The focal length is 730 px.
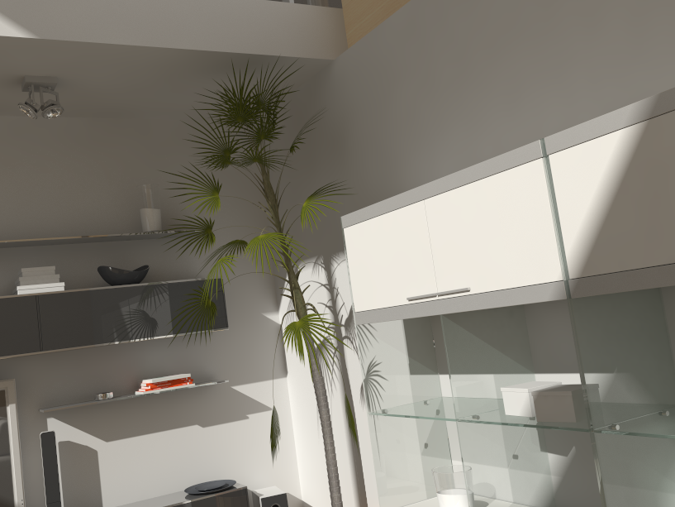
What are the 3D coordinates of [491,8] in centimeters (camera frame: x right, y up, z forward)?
(60, 96, 286)

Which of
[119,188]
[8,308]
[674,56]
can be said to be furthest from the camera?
[119,188]

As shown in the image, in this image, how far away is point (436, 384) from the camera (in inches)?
130

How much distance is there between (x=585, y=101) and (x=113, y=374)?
9.78 ft

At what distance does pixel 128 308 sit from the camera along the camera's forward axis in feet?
13.1

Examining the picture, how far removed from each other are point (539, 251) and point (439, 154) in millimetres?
1107

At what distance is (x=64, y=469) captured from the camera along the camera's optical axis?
4003mm

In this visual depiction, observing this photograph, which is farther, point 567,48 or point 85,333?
point 85,333

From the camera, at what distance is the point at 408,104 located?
3.38 metres

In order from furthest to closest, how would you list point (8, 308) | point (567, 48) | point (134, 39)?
point (8, 308)
point (134, 39)
point (567, 48)

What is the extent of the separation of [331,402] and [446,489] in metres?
1.44

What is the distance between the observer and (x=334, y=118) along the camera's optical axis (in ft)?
13.0

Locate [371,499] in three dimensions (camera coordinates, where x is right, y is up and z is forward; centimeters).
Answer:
(18, -131, 392)

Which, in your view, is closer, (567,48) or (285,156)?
(567,48)

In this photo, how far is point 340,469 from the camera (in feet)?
13.7

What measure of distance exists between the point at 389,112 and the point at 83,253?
197cm

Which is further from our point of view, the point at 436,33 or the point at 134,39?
the point at 134,39

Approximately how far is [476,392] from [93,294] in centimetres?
222

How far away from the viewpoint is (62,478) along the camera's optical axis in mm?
3991

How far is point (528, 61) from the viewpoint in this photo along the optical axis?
8.91ft

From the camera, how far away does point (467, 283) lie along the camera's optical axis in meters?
2.50

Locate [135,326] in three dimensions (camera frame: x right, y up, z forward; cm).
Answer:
(-110, -40, 400)

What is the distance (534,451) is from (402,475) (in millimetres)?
648
